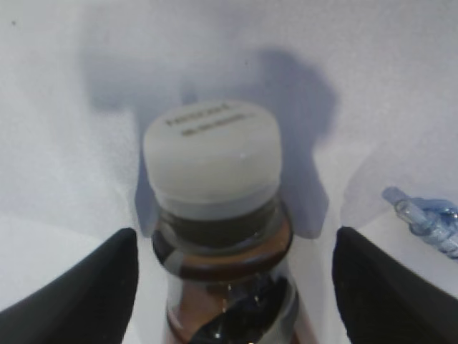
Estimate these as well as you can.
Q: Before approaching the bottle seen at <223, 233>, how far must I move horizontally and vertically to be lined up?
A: Left: 0.003 metres, then up: 0.029 metres.
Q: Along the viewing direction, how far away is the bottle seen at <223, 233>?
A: ~0.079 metres.
